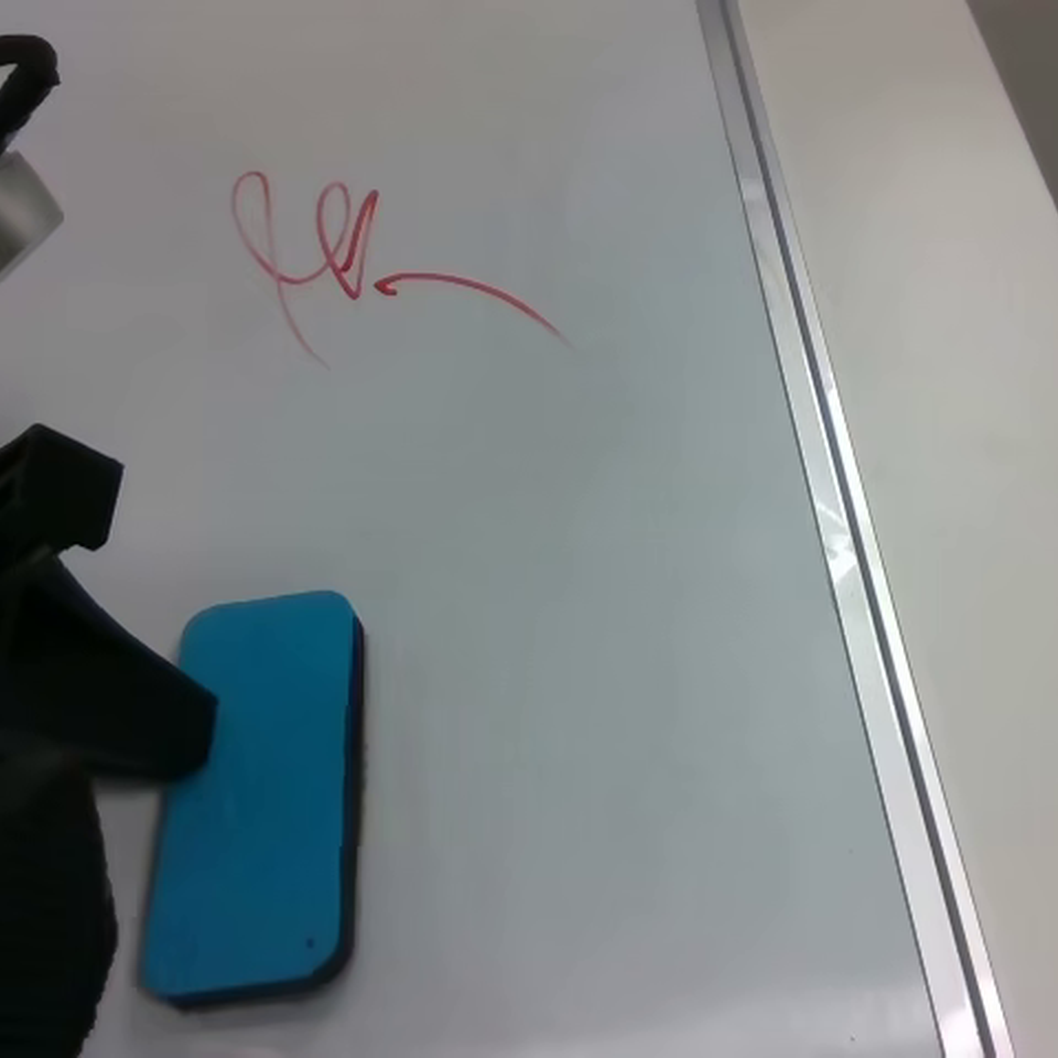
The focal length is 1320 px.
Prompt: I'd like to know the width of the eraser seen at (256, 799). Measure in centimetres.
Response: That'd be about 5.6 cm.

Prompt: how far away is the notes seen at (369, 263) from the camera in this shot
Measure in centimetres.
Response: Roughly 53.0 cm.

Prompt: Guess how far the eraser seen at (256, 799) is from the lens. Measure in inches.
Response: The depth is 15.2 in.

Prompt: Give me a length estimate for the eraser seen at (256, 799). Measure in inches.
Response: I'd guess 4.9 in.

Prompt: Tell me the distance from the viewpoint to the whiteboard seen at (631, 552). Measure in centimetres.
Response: Roughly 45.2 cm from the viewpoint.

